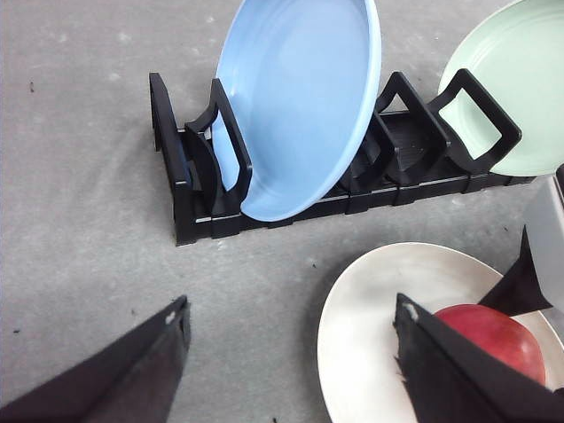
Prompt: how about pixel x=209, y=368, is it farther than 5 inches from the camera
Reply YES or NO.
Response: YES.

Prompt: the depth at pixel x=332, y=372?
Response: 11.1 inches.

Prompt: From this vantage point, how far off is pixel x=337, y=248?
Response: 14.2 inches.

Prompt: Of pixel x=415, y=11 and pixel x=336, y=262, which has the smaller depth?
Response: Pixel x=336, y=262.

Prompt: please estimate depth for pixel x=129, y=159
Response: 14.8 inches.

Prompt: How far is pixel x=336, y=262 to pixel x=209, y=368?
Response: 5.4 inches.

Prompt: is pixel x=391, y=235 further away than 7 inches from cam
Reply YES or NO.
Response: YES.

